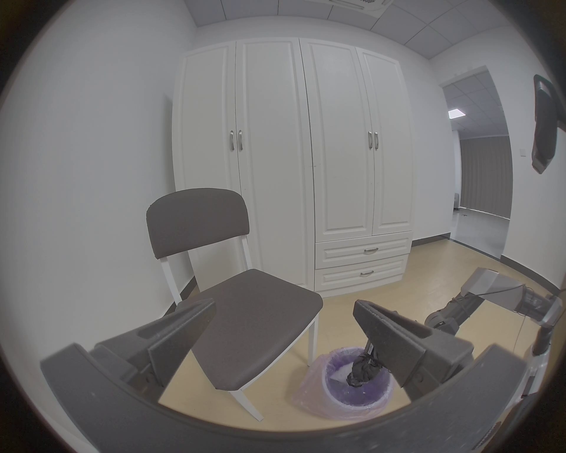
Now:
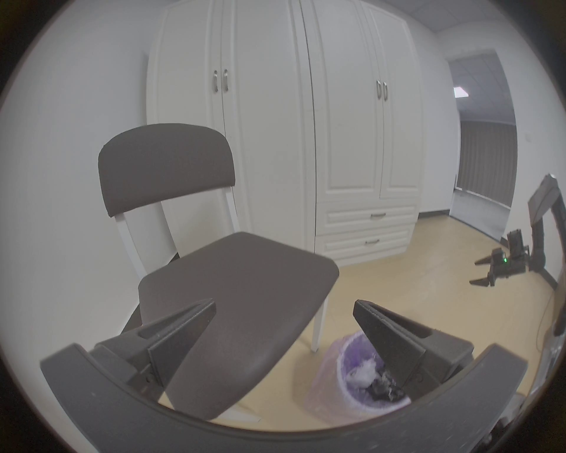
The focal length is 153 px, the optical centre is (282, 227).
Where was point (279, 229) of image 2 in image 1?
[283, 264]
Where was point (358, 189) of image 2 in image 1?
[352, 229]
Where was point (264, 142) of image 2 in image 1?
[272, 194]
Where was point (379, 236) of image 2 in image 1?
[373, 267]
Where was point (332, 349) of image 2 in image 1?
[318, 361]
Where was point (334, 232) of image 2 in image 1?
[331, 266]
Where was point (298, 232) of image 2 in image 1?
[300, 266]
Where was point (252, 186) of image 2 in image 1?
[262, 229]
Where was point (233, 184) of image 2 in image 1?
[247, 233]
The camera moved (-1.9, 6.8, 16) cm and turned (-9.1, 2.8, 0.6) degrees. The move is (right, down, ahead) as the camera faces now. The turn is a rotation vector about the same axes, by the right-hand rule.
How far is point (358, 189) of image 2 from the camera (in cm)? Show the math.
Match in image 1: (352, 229)
Lens distortion: too large to triangulate
Depth by eye ≈ 75.4 cm
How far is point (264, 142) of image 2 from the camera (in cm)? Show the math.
Match in image 1: (272, 194)
Lens distortion: too large to triangulate
Depth by eye ≈ 61.8 cm
